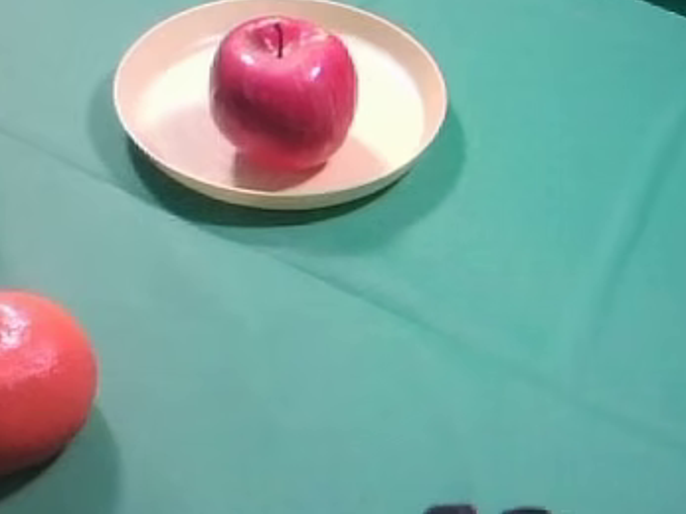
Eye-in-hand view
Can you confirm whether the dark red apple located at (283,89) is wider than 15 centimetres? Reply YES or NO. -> NO
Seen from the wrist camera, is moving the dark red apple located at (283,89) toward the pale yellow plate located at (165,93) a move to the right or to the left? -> left
